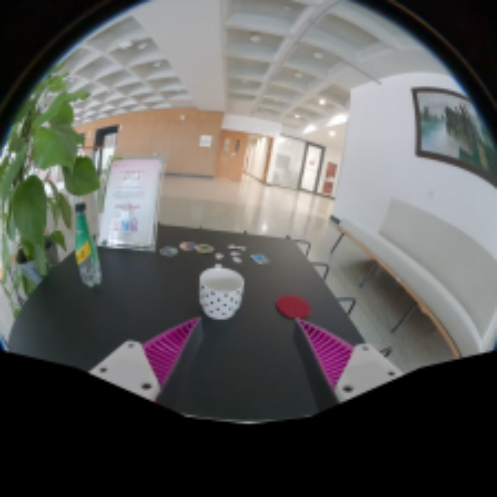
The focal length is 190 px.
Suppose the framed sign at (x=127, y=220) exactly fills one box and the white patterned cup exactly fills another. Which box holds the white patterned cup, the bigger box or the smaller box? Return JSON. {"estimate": "the smaller box"}
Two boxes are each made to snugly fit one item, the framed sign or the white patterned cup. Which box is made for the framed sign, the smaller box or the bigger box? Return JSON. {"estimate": "the bigger box"}
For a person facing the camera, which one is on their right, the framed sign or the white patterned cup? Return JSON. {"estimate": "the framed sign"}
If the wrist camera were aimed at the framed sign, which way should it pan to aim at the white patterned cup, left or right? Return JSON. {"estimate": "right"}
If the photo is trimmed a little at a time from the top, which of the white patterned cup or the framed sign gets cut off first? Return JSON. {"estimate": "the framed sign"}
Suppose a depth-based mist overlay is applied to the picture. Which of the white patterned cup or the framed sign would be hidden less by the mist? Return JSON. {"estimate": "the white patterned cup"}
